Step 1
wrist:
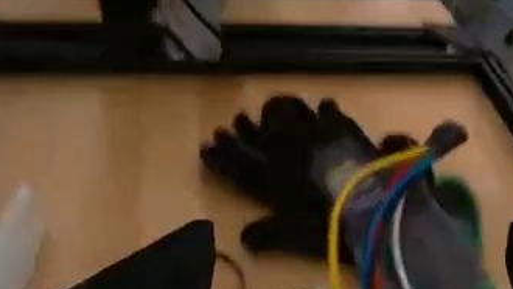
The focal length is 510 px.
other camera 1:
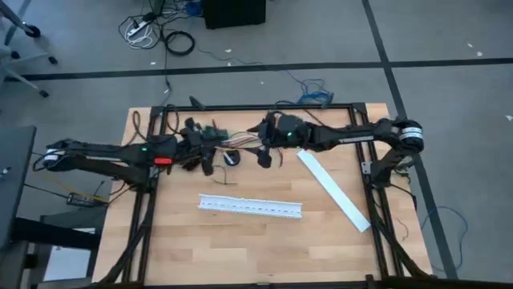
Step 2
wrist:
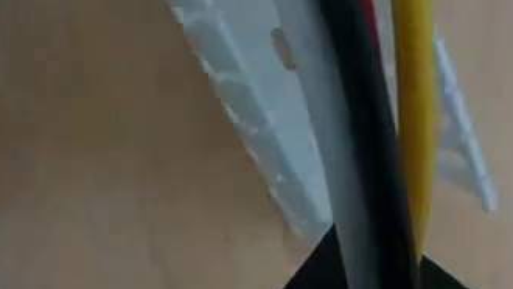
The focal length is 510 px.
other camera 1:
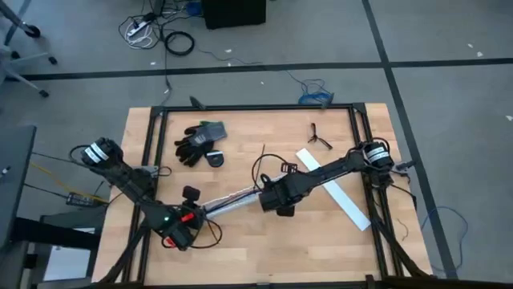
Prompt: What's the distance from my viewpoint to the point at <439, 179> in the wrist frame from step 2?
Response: Along the camera's viewing axis, the point at <439, 179> in the wrist frame from step 2 is 0.189 metres out.

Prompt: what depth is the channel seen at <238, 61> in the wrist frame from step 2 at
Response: The distance from the camera to the channel seen at <238, 61> in the wrist frame from step 2 is 0.159 metres.

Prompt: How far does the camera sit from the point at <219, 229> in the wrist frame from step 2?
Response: Measured from the camera, the point at <219, 229> in the wrist frame from step 2 is 0.169 metres away.

